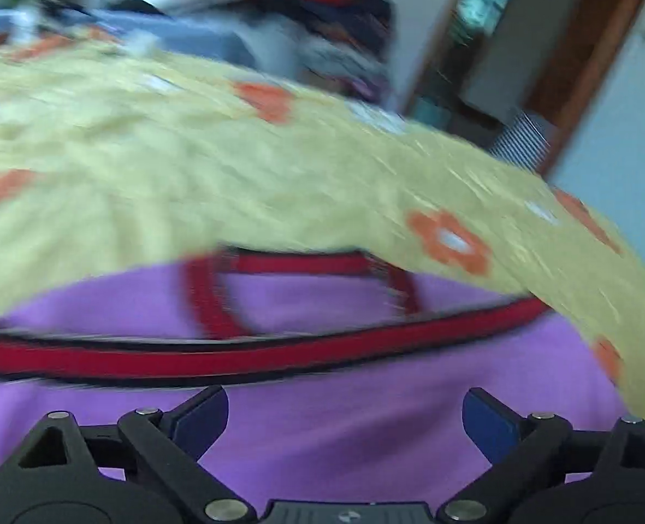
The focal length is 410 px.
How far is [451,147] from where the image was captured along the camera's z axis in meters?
0.634

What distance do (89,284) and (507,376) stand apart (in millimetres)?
286

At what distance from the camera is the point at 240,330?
0.230m

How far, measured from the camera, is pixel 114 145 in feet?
1.116

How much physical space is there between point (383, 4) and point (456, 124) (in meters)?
2.235

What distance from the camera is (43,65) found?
0.446 metres

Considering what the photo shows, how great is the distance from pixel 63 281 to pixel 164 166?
0.156 m

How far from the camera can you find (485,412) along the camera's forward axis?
0.379 ft

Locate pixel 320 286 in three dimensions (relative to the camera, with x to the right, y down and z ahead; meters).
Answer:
(-0.002, 0.017, 0.281)

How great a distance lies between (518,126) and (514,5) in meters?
2.338

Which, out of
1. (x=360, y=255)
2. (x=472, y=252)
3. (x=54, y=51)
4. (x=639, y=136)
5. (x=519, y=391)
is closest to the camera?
(x=519, y=391)

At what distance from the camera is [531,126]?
1.649m

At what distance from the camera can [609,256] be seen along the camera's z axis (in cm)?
53.8

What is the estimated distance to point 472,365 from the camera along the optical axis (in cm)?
26.5

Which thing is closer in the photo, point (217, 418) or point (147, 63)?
point (217, 418)

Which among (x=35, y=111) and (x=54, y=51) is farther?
(x=54, y=51)

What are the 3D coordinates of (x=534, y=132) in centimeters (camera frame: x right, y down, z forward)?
(94.5, -60.7, 160.1)

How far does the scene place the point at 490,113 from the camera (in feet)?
12.227

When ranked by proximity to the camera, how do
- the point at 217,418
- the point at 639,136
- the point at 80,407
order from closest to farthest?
the point at 217,418, the point at 80,407, the point at 639,136

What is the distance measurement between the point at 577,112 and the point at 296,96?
1.204 meters

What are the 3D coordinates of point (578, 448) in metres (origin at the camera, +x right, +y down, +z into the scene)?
(0.060, 0.043, 0.075)

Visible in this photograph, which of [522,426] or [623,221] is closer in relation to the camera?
[522,426]

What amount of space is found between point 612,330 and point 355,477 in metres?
0.375
